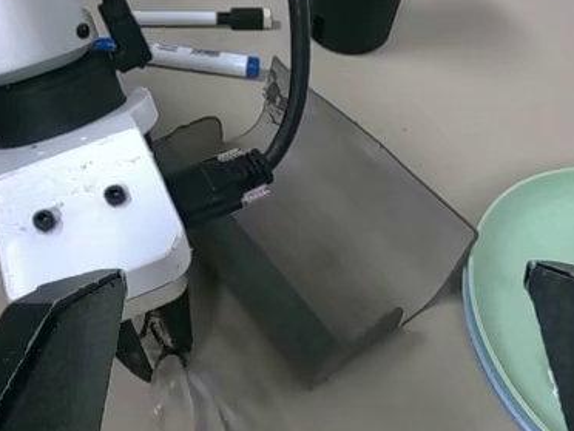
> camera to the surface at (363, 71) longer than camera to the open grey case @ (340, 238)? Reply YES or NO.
YES
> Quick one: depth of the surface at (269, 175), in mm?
206
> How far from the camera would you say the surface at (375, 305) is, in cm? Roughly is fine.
28
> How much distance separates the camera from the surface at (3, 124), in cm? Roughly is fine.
20
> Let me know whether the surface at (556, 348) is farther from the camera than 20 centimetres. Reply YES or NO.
NO
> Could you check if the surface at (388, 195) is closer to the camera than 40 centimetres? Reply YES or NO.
YES
